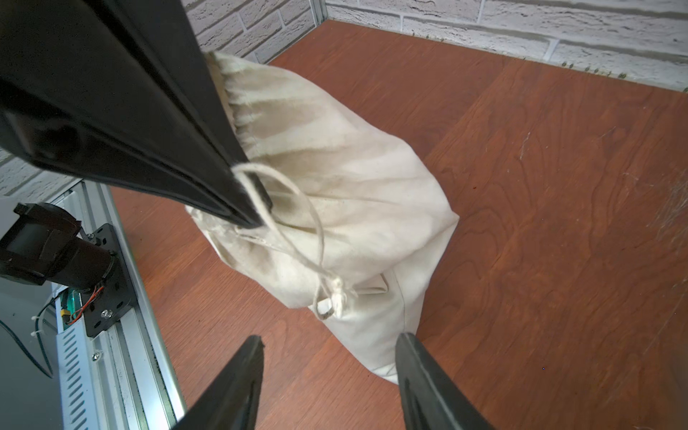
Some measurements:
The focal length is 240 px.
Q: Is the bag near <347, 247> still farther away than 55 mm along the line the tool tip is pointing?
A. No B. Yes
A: A. No
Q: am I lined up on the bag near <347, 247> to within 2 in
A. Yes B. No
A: A. Yes
